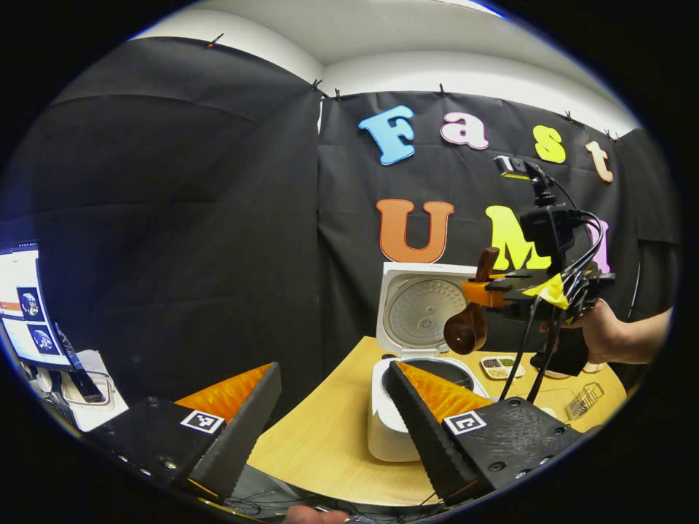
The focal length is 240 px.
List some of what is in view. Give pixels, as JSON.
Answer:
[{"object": "lit monitor", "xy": [20, 309]}, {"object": "wooden tabletop", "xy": [322, 444]}, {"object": "small wire rack", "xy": [586, 399]}]

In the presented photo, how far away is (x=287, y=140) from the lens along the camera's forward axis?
29.92 inches

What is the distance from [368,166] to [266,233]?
1.742 feet

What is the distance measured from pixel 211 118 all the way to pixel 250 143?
181 mm

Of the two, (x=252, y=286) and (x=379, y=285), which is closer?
(x=252, y=286)

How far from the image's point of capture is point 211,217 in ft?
1.882

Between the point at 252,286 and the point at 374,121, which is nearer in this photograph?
the point at 252,286

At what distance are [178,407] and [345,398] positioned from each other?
0.506 meters

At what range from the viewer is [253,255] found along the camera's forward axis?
0.708 meters

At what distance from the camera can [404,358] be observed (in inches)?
19.21

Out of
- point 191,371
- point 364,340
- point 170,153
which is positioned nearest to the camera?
point 170,153

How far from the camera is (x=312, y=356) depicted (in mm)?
959

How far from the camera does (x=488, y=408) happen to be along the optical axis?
0.065 metres

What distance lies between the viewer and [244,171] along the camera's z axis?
0.638 m

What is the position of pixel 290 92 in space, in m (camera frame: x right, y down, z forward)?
(-0.243, -0.829, 0.715)

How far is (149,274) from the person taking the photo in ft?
1.417

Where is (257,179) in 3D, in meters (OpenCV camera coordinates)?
(-0.304, -0.314, 0.686)

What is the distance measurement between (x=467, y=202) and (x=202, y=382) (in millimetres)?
1195
